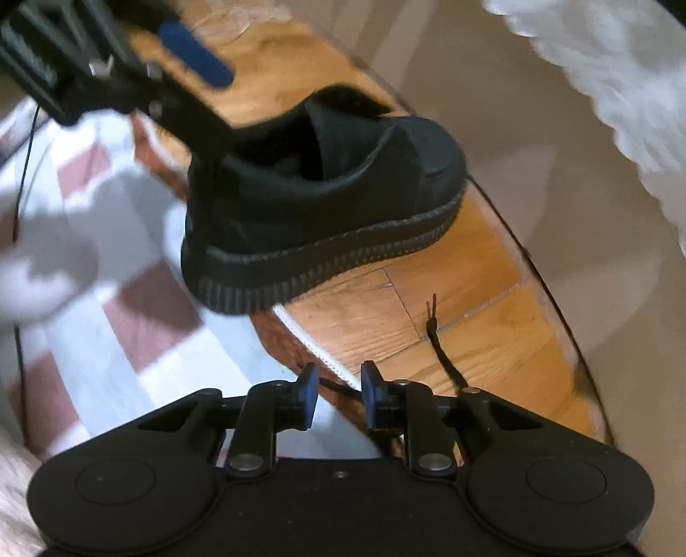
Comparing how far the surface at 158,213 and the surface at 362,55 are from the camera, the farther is the surface at 362,55.
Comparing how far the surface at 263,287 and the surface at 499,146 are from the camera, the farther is the surface at 499,146.
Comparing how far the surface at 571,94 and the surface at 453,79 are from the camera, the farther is the surface at 453,79.
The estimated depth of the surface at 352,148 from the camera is 20.1 centimeters.
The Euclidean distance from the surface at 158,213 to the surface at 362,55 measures 44.6 centimeters.
